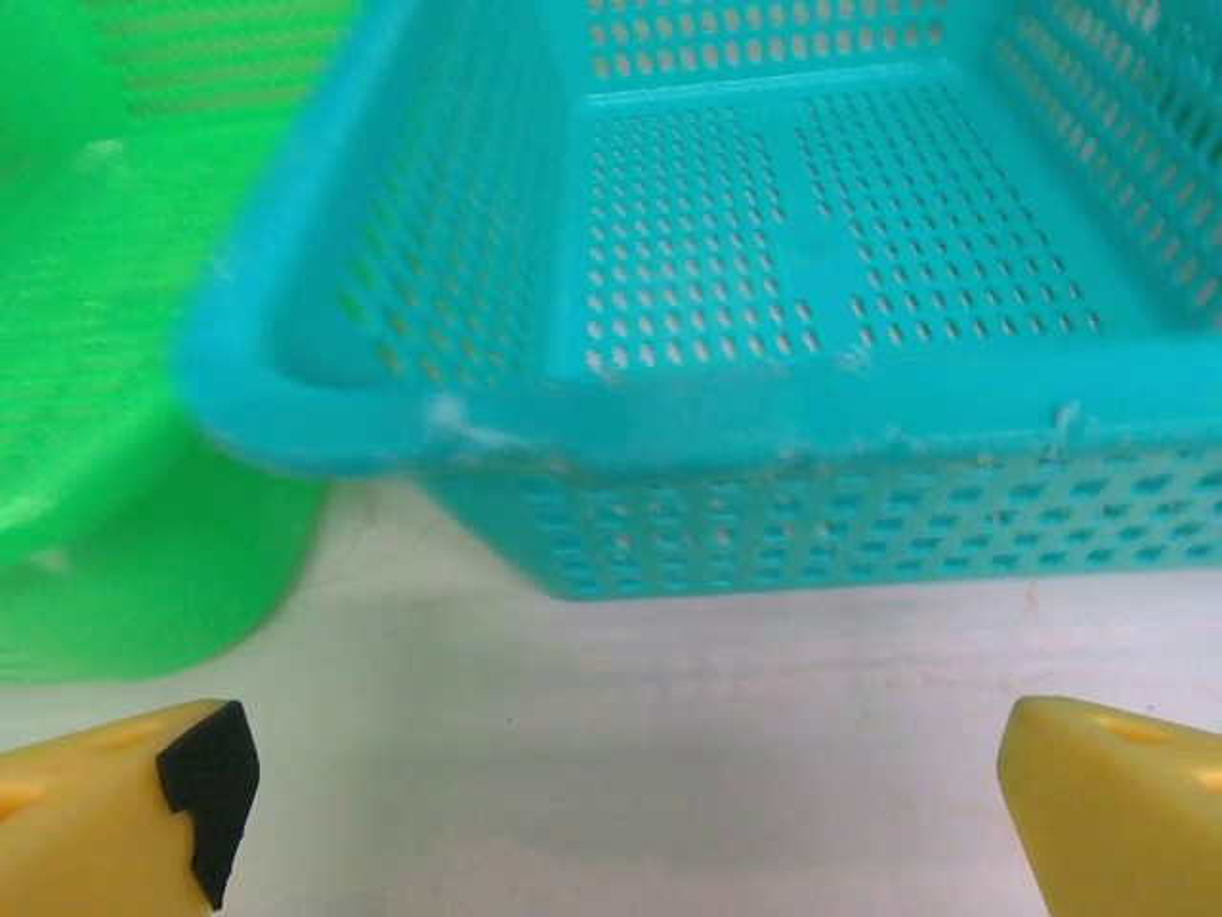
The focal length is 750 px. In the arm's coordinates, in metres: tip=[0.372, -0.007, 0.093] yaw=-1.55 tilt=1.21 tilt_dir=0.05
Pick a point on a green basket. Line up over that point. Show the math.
Green basket: at (146, 549)
Spot straight below the gripper: (657, 893)
Gap right in the image ≈ -0.090 m
Gap up in the image ≈ 0.043 m
Image right, in the arm's axes = (cos(yaw), sin(yaw)) = (cos(-1.55), sin(-1.55)) = (0.021, -1.000)
Image up, in the arm's axes = (-sin(yaw), cos(yaw)) = (1.000, 0.021)
Move = gap right × image right + gap up × image up = -0.090 × (0.021, -1.000) + 0.043 × (1.000, 0.021) = (0.041, 0.091) m
Target = tip + move = (0.372, -0.007) + (0.041, 0.091) = (0.413, 0.084) m
Distance to move = √(0.041² + 0.091²) = 0.100 m
Lined up before moving (within 0.02 m)? 0.100 ≥ 0.02, so no
